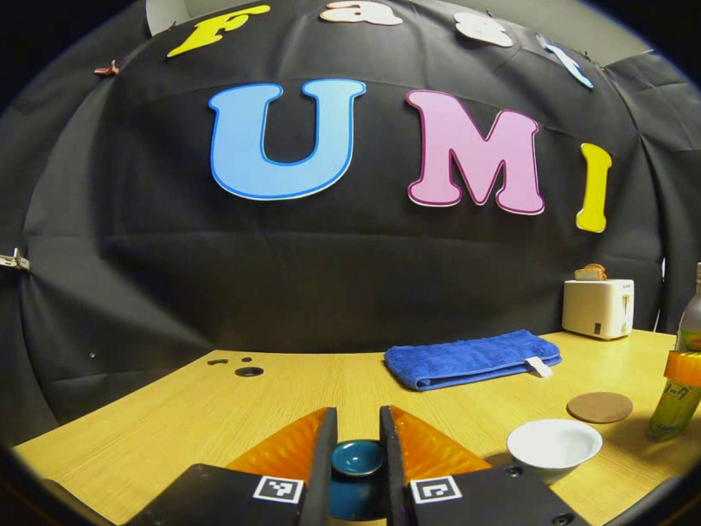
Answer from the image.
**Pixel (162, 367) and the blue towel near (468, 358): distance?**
I'd say 686 millimeters.

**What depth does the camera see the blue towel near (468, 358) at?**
It's about 448 millimeters away.

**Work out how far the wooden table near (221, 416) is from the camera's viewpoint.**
275 millimeters or so.

